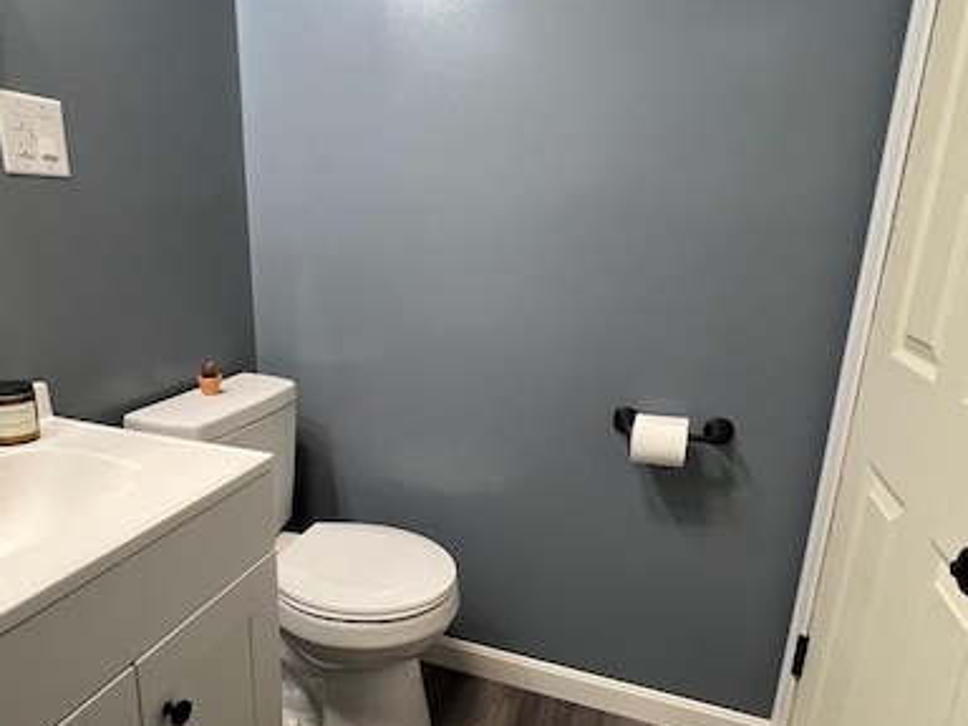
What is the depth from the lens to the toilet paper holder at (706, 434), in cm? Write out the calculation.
Edges: (611, 419), (735, 434)
Actual size across the view ~ 25.7 cm
Size in pixels = sqrt((735 - 611)**2 + (434 - 419)**2) = 125 px
Focal length ~ 660 px
Distance = focal length * actual size / size in pixels = 660 * 25.7 / 125 = 135.7 cm
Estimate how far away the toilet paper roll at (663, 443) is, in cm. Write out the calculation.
Edges: (628, 439), (689, 439)
Actual size across the view ~ 12.4 cm
Size in pixels = 689 - 628 = 61 px
Distance = focal length * actual size / size in pixels = 660 * 12.4 / 61 = 134.2 cm
